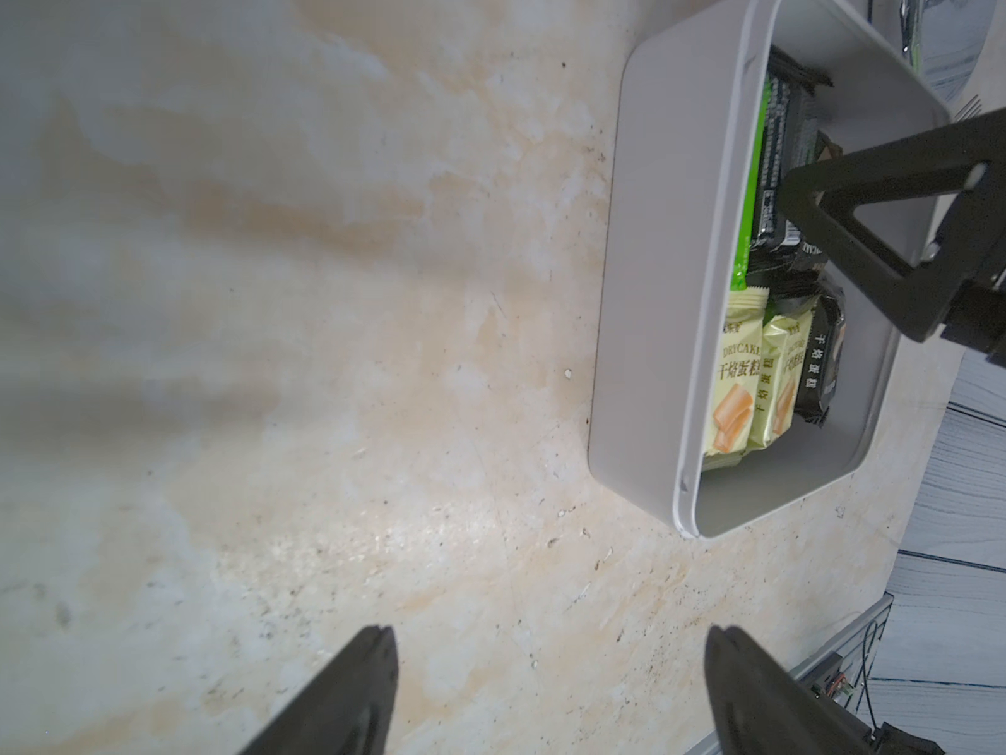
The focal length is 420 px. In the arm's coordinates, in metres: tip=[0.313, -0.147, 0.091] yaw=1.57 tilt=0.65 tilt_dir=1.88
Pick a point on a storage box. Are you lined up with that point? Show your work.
Storage box: at (695, 71)
Where the gripper would land, going straight down: (410, 487)
Offset right in the picture ≈ 0.092 m
Offset up in the picture ≈ 0.130 m
Picture right, in the arm's axes = (cos(yaw), sin(yaw)) = (cos(1.57), sin(1.57)) = (0.001, 1.000)
Picture up, in the arm's axes = (-sin(yaw), cos(yaw)) = (-1.000, 0.001)
Move = offset right * picture right + offset up * picture up = 0.092 * (0.001, 1.000) + 0.130 * (-1.000, 0.001) = (-0.130, 0.092) m
Goal = tip + move = (0.313, -0.147) + (-0.130, 0.092) = (0.183, -0.055) m
Distance to move = sqrt((-0.130)^2 + 0.092^2) = 0.159 m
Lined up (within 0.02 m)? 0.159 >= 0.02, so no
